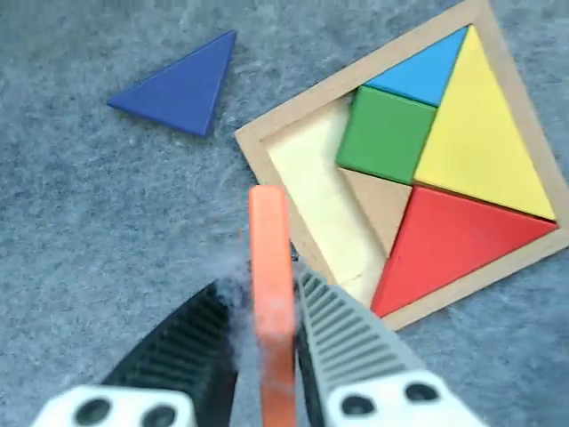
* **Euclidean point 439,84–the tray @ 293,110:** 6.3 centimeters
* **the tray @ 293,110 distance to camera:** 17.7 centimeters
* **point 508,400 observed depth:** 20.2 centimeters
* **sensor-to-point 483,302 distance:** 19.4 centimeters
